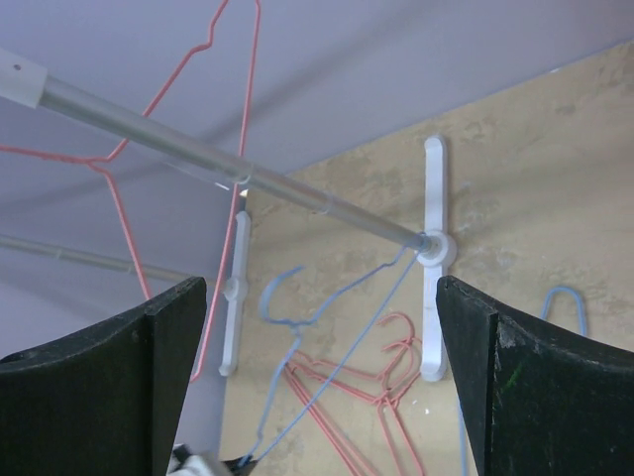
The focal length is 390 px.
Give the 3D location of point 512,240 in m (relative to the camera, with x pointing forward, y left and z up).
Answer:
(0.528, -0.258, 0.004)

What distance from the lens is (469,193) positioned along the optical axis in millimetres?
587

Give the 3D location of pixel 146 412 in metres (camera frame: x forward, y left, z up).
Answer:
(0.099, 0.046, -0.044)

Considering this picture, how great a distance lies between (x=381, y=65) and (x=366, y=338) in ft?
1.40

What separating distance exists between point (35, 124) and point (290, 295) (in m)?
0.57

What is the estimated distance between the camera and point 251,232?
3.065ft

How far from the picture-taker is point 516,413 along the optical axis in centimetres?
9.0

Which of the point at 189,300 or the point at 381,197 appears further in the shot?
the point at 381,197

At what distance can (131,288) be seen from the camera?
78.4 cm

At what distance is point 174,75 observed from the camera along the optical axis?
2.031ft

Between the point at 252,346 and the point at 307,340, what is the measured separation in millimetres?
164

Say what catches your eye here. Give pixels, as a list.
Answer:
- held blue hanger (297, 328)

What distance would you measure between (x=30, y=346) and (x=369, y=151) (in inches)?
27.03

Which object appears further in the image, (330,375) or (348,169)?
(348,169)

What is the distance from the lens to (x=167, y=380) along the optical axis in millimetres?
113

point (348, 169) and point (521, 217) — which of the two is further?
point (348, 169)

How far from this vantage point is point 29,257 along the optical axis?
0.67 meters

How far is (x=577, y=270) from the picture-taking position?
0.47 m
